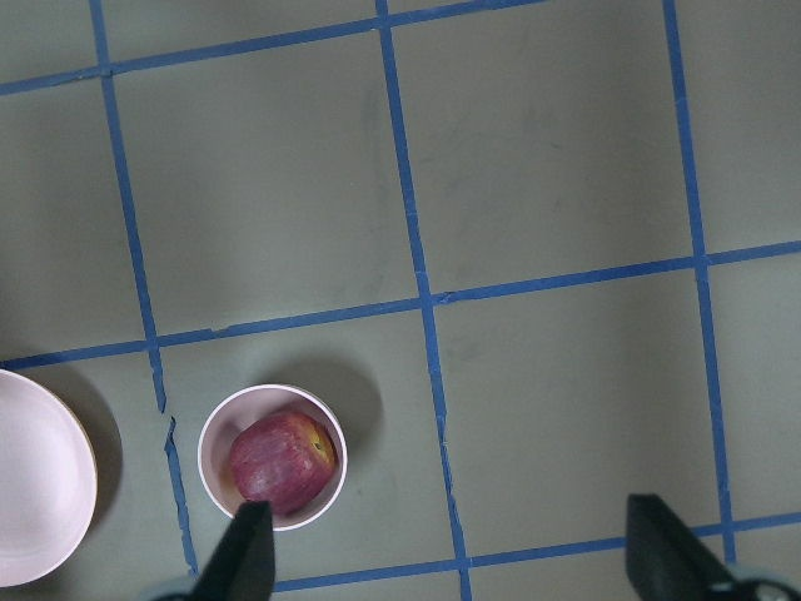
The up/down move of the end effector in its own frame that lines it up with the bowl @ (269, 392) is 5.7 centimetres down.
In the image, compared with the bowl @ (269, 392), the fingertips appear lower.
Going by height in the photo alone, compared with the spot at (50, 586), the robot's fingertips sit higher.
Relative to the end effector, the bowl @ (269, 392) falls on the left.
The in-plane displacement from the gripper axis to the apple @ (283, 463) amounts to 11.0 centimetres to the left and 10.3 centimetres down.
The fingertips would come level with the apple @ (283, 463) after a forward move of 29.5 centimetres.
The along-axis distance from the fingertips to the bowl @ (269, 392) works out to 34.4 centimetres.
